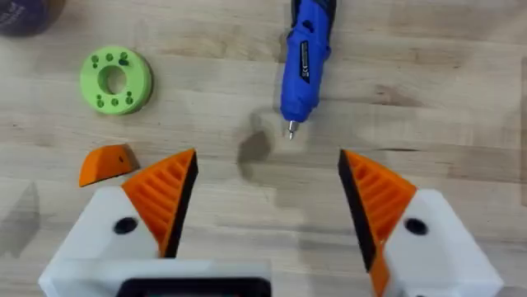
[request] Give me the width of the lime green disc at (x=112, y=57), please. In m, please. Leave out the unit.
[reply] 0.090
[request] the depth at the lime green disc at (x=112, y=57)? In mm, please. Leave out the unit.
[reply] 396
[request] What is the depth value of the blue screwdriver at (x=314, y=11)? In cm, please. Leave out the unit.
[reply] 36.1
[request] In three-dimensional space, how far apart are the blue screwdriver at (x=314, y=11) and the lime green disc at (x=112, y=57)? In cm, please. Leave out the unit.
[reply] 26.6
